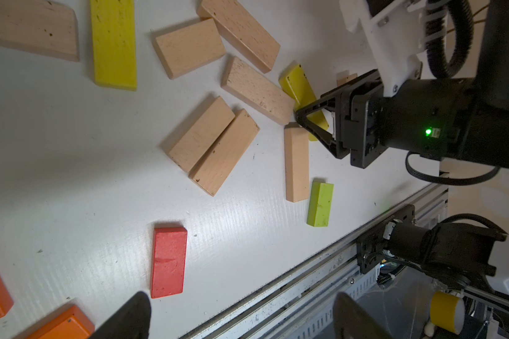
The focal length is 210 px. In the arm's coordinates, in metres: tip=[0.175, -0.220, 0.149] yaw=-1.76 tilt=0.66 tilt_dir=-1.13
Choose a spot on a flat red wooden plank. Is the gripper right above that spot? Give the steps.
Flat red wooden plank: pixel (169, 261)
Going straight down, the gripper lands at: (175, 231)
Gap right in the picture ≈ -0.007 m
Gap up in the picture ≈ -0.027 m
Picture right, in the arm's axes = (cos(yaw), sin(yaw)) = (cos(-1.76), sin(-1.76)) = (-0.188, -0.982)
Picture up, in the arm's axes = (-sin(yaw), cos(yaw)) = (0.982, -0.188)
Move = gap right × picture right + gap up × picture up = -0.007 × (-0.188, -0.982) + (-0.027) × (0.982, -0.188) = (-0.025, 0.012) m
Target = tip + move = (0.175, -0.220) + (-0.025, 0.012) = (0.150, -0.208) m
Length of the move = √((-0.025)² + 0.012²) = 0.028 m
Lined up (within 0.02 m)? 0.028 ≥ 0.02, so no
